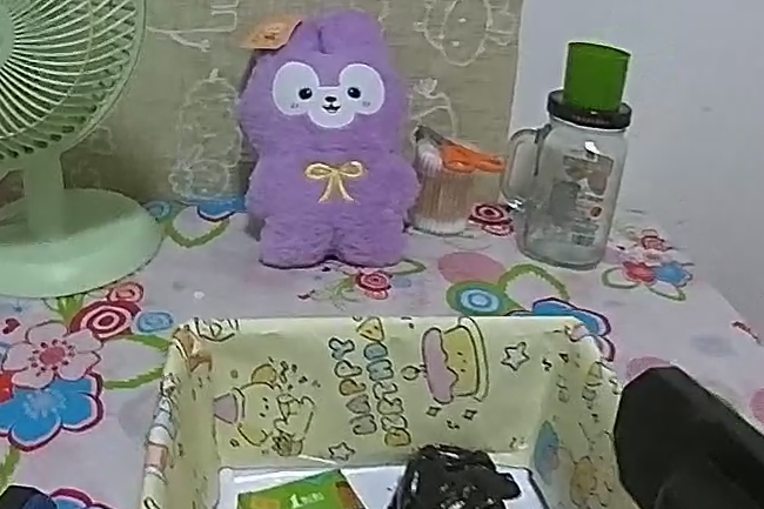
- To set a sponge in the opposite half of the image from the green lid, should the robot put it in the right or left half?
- Left
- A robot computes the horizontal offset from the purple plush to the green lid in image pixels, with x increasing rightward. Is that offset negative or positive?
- Positive
